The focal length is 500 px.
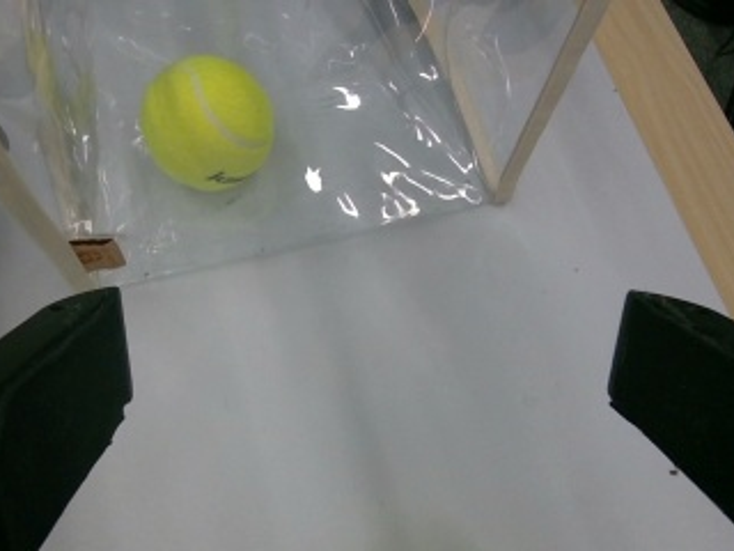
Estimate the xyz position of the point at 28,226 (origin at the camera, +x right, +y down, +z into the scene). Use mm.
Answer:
(-123, -18, 171)

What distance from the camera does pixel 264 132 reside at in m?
0.23

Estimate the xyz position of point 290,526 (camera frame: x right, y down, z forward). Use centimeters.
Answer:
(-3.7, 12.1, 23.8)

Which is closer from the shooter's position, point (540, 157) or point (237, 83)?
point (237, 83)

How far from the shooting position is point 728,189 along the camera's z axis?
0.38m

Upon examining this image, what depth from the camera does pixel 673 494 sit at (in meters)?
0.28

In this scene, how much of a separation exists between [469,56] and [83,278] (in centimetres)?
27.6

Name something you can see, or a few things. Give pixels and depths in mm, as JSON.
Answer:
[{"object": "bag", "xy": [393, 138], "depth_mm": 314}]

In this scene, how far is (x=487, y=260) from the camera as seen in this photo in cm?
30.0

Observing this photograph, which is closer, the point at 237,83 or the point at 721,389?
the point at 721,389

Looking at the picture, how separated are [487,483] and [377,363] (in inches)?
3.24

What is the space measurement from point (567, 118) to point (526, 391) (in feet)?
0.61

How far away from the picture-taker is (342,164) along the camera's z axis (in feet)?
0.99

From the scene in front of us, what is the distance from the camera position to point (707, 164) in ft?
1.25

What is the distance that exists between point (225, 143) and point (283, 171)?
0.223ft

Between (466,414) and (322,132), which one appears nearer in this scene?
(466,414)

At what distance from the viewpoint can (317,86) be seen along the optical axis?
0.32 metres

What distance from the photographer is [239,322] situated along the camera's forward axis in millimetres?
262
